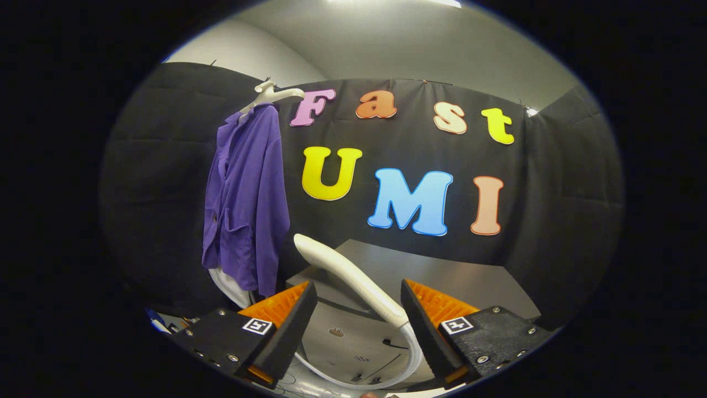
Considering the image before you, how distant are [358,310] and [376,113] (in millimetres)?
929

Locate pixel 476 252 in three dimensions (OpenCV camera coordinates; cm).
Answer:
(52.7, 24.0, 66.5)

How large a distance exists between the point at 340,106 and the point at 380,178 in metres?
0.536

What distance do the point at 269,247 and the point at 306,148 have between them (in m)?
0.680

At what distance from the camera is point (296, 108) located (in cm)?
92.4

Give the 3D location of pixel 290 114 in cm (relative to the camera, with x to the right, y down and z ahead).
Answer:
(-42.3, -65.0, 93.0)

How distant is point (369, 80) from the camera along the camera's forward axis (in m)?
0.825

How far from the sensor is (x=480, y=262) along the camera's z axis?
658 mm

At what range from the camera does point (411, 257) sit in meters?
0.457

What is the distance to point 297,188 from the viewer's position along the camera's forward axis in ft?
2.912

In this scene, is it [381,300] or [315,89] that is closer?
[381,300]

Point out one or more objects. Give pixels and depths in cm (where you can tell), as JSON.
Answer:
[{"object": "white steamer handle", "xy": [343, 273], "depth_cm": 25.2}, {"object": "purple jacket", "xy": [246, 205], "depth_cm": 35.9}, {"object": "grey cabinet", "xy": [441, 276], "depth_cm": 35.8}, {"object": "pale hose", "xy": [416, 355]}, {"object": "white hanger", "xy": [270, 95]}]

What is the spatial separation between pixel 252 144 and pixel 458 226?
2.668 feet

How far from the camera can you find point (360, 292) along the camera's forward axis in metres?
0.231

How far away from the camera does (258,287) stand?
36.6 cm

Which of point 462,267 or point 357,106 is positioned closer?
point 462,267

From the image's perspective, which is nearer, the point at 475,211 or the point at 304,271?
the point at 304,271

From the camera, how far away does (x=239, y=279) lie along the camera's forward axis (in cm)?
34.8
